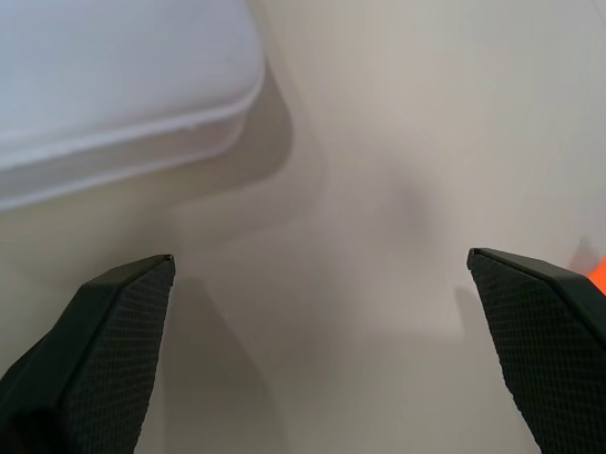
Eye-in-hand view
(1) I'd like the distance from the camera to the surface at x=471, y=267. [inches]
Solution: 4.2 in, roughly.
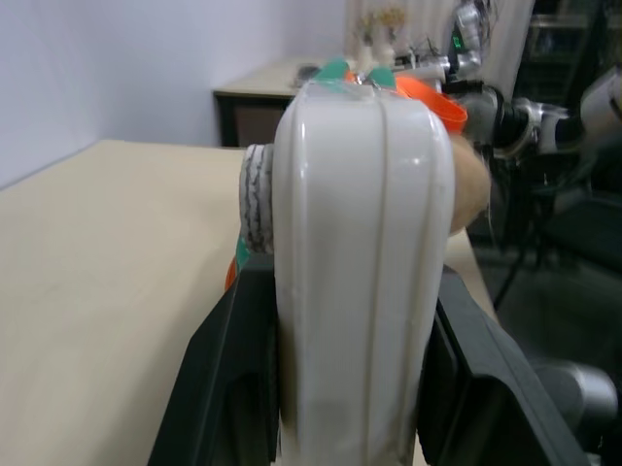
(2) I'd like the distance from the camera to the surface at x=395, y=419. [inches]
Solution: 2.6 in, roughly.
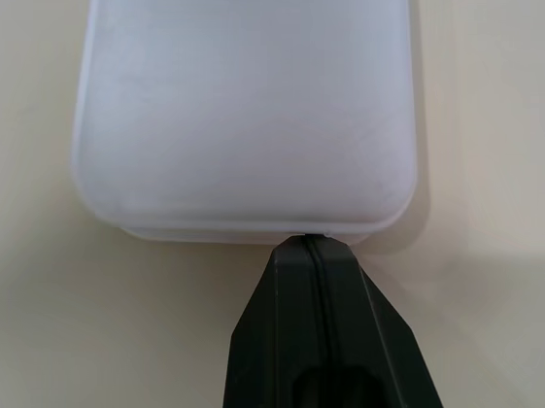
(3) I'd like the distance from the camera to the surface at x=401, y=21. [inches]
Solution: 3.9 in, roughly.
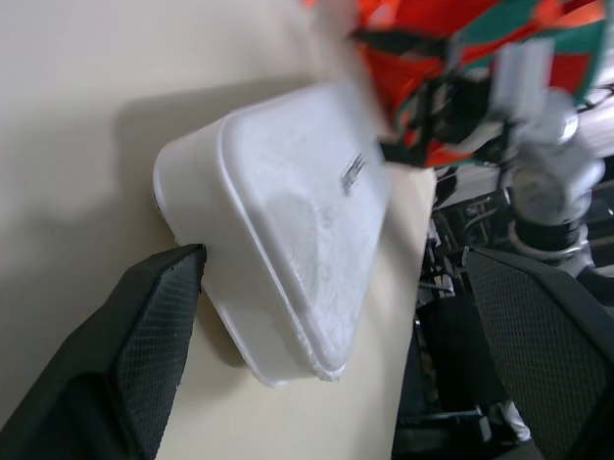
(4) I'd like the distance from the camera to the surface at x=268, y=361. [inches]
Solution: 4.6 in, roughly.
